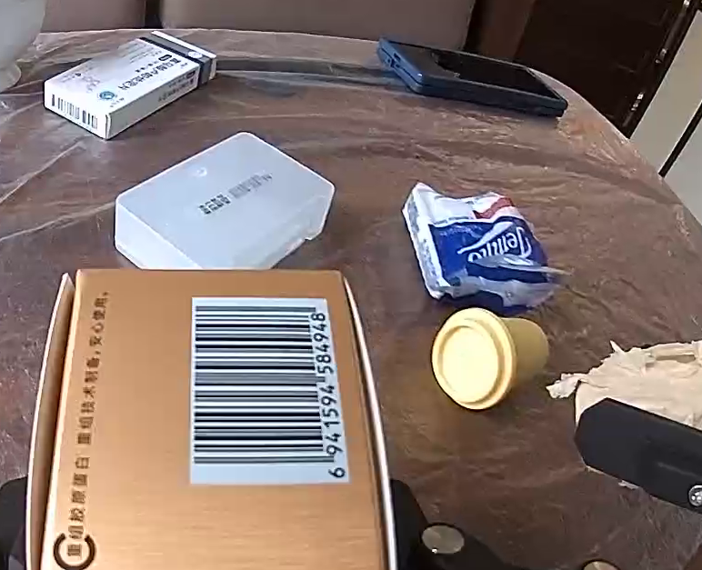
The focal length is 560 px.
Comparing how far the white plastic case seen at 225,205 and the dark blue phone seen at 469,76 are from the camera, the farther is the dark blue phone.
The range from the camera to the small pale yellow plastic cap seen at 484,360 is 7.8 inches.
The crumpled blue-and-white tissue pack seen at 479,249 appears at a camera distance of 9.5 inches.
The small pale yellow plastic cap seen at 484,360 lies at a distance from the white plastic case seen at 225,205 of about 4.5 inches.
In this photo, of the white medicine box seen at 130,86 and the copper-coloured cardboard box seen at 215,464, the one closer to the camera is the copper-coloured cardboard box.
The estimated depth of the spot at 126,9 from the camera is 45.9 inches.
The depth of the spot at 24,91 is 10.7 inches.
In terms of distance to the camera, between the spot at 136,217 and the spot at 228,50 the larger belongs to the spot at 228,50.
